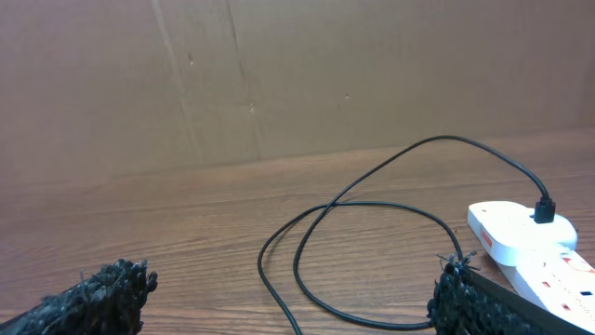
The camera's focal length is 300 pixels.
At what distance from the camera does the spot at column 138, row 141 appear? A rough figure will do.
The spot at column 138, row 141 has a depth from the camera of 68 centimeters.

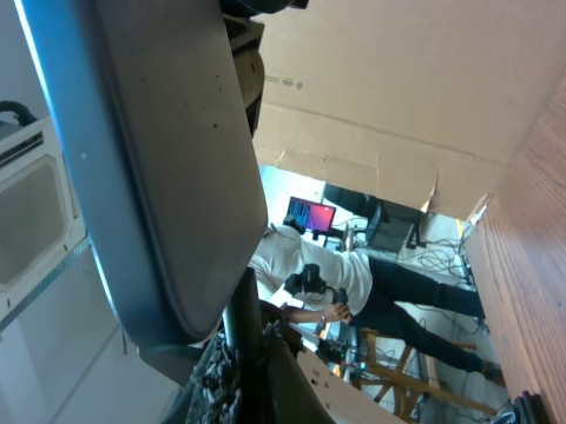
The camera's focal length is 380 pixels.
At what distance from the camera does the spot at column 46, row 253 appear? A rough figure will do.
The spot at column 46, row 253 has a depth from the camera of 243 centimeters.

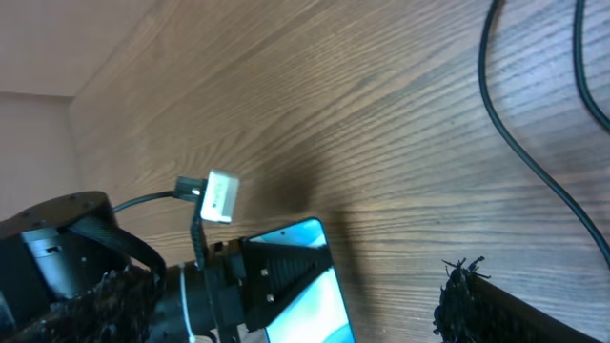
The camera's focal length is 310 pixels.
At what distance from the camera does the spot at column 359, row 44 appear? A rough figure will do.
The spot at column 359, row 44 has a depth from the camera of 30 centimeters.

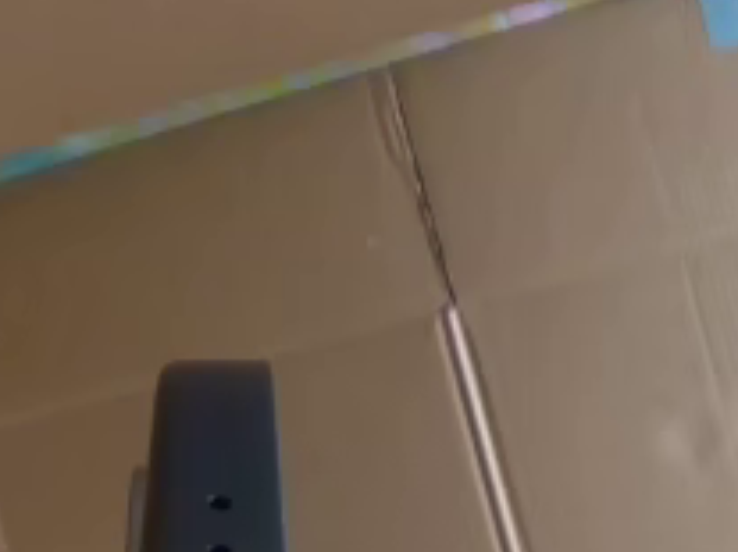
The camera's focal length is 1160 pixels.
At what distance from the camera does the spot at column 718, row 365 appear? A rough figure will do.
The spot at column 718, row 365 has a depth from the camera of 97 centimeters.

